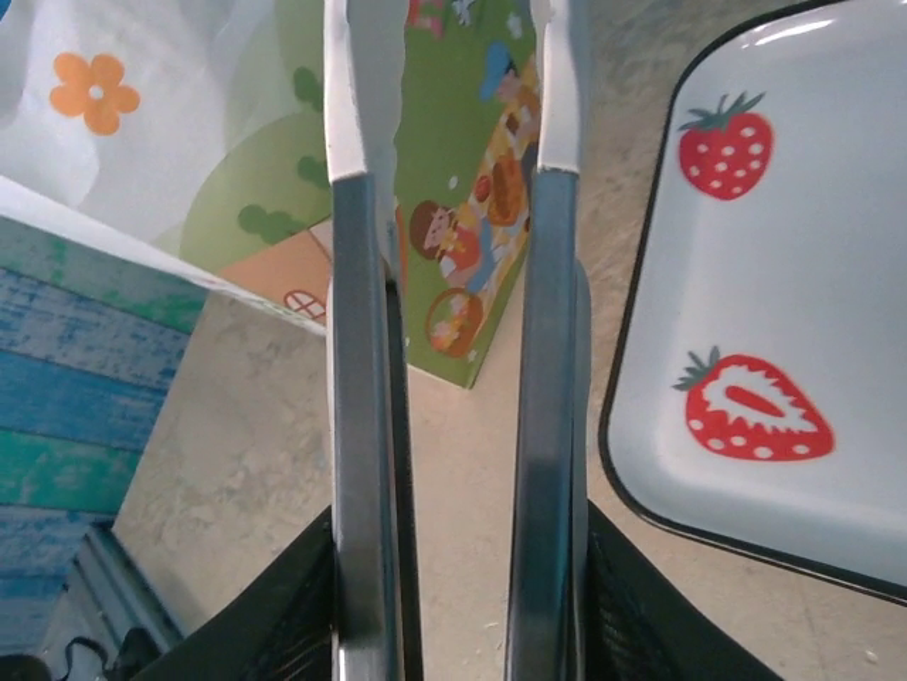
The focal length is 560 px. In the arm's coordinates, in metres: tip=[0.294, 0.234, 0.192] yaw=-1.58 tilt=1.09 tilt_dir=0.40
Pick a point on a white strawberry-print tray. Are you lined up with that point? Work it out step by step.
White strawberry-print tray: pixel (754, 426)
Spot straight below the gripper: (462, 526)
Gap right in the image ≈ 0.018 m
Gap up in the image ≈ 0.058 m
Image right, in the arm's axes = (cos(yaw), sin(yaw)) = (cos(-1.58), sin(-1.58)) = (-0.009, -1.000)
Image up, in the arm's axes = (-sin(yaw), cos(yaw)) = (1.000, -0.009)
Move = gap right * image right + gap up * image up = 0.018 * (-0.009, -1.000) + 0.058 * (1.000, -0.009) = (0.058, -0.019) m
New position = tip + move = (0.294, 0.234) + (0.058, -0.019) = (0.352, 0.215) m
Distance to move = sqrt(0.058^2 + (-0.019)^2) = 0.061 m
Lined up (within 0.02 m)? 0.061 >= 0.02, so no
